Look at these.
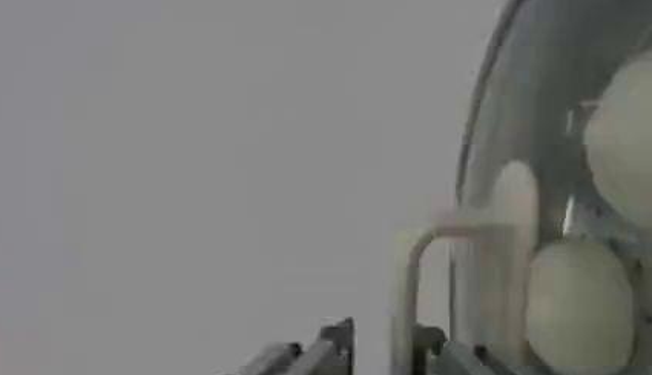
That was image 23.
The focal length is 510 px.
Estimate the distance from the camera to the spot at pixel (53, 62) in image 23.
46.5cm
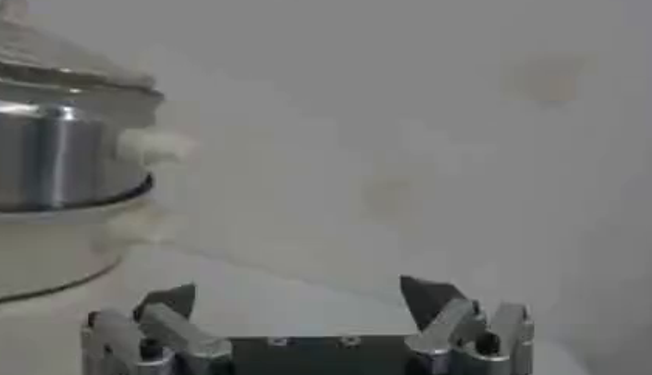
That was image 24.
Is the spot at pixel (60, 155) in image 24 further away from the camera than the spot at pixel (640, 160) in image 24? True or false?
false
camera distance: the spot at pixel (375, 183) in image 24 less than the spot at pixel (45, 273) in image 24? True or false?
false
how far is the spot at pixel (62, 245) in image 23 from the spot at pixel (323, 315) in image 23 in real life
25.8cm
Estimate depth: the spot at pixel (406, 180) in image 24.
66.2cm
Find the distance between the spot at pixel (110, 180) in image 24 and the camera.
32.2cm
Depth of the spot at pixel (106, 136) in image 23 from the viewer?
47.4cm
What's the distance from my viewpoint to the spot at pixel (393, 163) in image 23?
49.6cm
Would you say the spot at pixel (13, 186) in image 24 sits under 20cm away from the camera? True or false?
false
